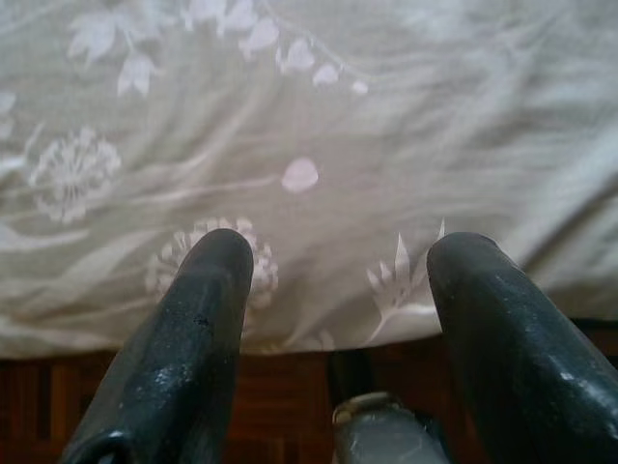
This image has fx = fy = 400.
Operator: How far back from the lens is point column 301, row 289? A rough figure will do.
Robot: Approx. 0.22 meters.
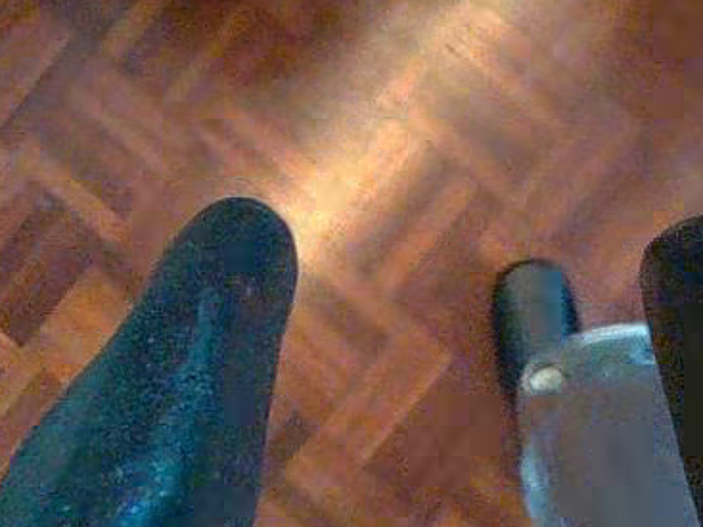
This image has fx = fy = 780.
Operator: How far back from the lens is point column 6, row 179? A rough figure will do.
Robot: Approx. 0.70 meters.
